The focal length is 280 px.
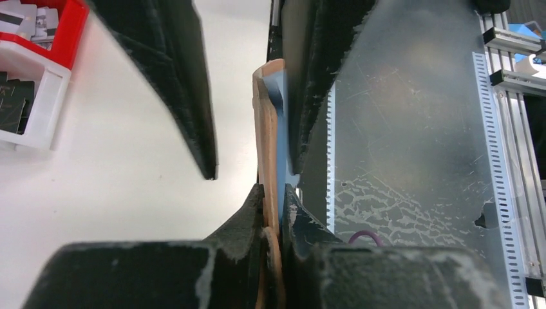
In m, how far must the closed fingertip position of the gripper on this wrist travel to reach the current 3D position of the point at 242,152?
0.304

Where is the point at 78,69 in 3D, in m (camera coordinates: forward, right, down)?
(0.422, -0.305, -0.131)

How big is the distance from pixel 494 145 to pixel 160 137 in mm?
648

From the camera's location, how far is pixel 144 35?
2.57 inches

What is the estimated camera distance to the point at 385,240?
46.1cm

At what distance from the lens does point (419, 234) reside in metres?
0.478

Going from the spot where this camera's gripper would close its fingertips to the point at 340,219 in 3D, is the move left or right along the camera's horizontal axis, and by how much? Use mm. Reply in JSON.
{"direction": "right", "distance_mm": 104}

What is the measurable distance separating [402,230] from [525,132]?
39.9cm

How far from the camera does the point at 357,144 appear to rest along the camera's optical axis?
0.495 m

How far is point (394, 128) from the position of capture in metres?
0.524

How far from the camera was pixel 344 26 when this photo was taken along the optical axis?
0.068 metres

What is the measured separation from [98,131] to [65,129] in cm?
4.3

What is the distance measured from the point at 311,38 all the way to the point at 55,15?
1.713 feet

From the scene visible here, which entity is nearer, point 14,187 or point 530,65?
point 14,187

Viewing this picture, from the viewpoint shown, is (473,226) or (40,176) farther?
(473,226)

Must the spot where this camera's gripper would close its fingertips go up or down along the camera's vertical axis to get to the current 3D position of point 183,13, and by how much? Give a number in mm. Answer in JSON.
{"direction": "up", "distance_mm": 60}

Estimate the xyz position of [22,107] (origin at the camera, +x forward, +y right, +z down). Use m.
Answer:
(0.369, -0.342, -0.064)

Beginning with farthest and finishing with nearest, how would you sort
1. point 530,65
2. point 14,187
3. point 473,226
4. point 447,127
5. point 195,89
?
point 530,65, point 447,127, point 473,226, point 14,187, point 195,89

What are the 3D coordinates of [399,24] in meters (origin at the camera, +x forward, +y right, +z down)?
(0.601, 0.265, -0.285)

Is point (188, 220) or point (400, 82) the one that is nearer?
point (188, 220)

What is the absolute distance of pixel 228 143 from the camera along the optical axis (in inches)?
17.57

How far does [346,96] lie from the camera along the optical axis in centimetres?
51.7

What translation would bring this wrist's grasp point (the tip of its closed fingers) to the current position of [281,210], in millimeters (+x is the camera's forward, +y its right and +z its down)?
(-45, 3, 2)

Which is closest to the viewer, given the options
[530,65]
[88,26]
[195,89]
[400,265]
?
[400,265]

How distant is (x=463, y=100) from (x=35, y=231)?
773 mm

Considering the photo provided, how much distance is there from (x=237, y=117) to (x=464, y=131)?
18.05 inches

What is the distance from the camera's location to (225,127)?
0.452 meters
